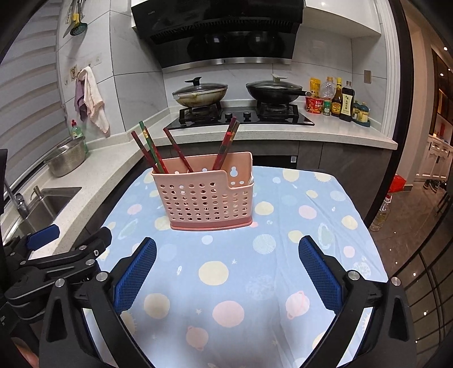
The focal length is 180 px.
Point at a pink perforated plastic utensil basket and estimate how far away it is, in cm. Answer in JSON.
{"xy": [202, 199], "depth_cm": 31.9}
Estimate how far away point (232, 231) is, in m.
0.36
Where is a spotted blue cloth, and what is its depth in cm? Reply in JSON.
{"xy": [233, 298], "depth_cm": 24.5}
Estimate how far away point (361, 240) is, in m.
0.30
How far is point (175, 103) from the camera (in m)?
1.17
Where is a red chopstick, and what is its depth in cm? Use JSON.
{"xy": [166, 130], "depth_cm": 31.0}
